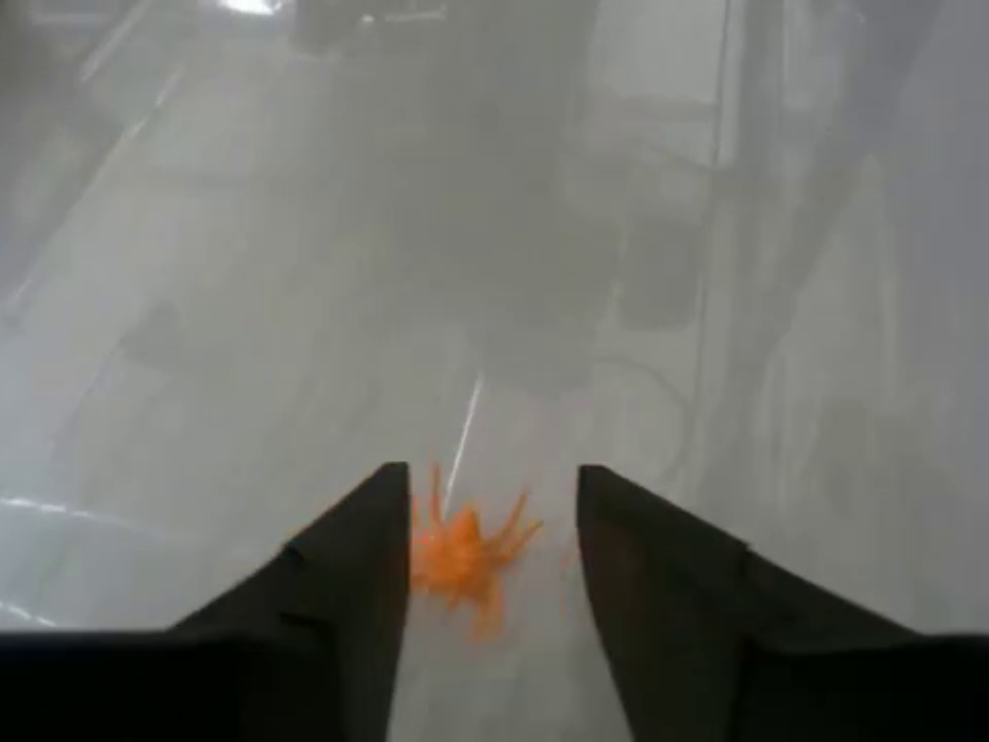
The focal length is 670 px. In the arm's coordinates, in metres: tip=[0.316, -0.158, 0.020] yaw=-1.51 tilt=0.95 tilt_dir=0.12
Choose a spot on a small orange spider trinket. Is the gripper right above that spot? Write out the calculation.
Small orange spider trinket: at (466, 555)
Going straight down, the gripper lands at: (498, 549)
Offset right in the picture ≈ -0.006 m
Offset up in the picture ≈ -0.002 m
Picture right, in the arm's axes = (cos(yaw), sin(yaw)) = (cos(-1.51), sin(-1.51)) = (0.061, -0.998)
Picture up, in the arm's axes = (-sin(yaw), cos(yaw)) = (0.998, 0.061)
Move = offset right * picture right + offset up * picture up = -0.006 * (0.061, -0.998) + (-0.002) * (0.998, 0.061) = (-0.002, 0.006) m
New position = tip + move = (0.316, -0.158) + (-0.002, 0.006) = (0.314, -0.152) m
Distance to move = sqrt((-0.002)^2 + 0.006^2) = 0.006 m
Lined up (within 0.02 m)? 0.006 < 0.02, so yes
